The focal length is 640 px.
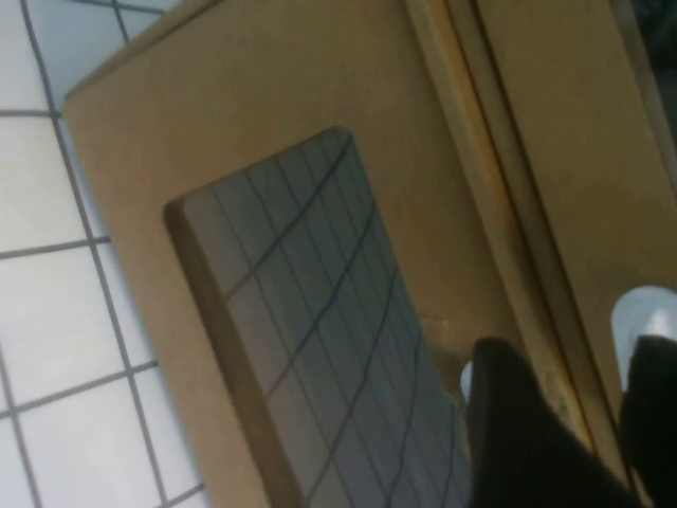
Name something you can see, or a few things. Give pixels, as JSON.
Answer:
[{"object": "grey window", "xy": [308, 319]}]

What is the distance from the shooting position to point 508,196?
0.153 m

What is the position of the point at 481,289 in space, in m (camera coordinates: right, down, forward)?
(0.038, 0.007, 0.161)

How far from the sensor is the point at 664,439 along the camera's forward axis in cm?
10.7

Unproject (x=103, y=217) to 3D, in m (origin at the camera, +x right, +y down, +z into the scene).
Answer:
(-0.079, -0.015, 0.224)

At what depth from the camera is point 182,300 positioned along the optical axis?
0.217 meters

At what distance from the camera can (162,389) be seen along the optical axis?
236mm

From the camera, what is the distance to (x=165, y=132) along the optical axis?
0.199m

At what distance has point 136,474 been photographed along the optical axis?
22.1 cm

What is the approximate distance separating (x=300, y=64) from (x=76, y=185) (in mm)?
106

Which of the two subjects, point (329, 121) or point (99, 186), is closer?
point (329, 121)

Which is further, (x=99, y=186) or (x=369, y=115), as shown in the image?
(x=99, y=186)

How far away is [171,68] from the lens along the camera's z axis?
7.48 inches

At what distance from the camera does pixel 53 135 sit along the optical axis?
0.749ft

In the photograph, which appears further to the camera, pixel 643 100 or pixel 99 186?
pixel 99 186

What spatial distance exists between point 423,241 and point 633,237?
49 millimetres

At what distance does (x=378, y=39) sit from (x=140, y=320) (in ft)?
0.450

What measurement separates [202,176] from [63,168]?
0.208 ft
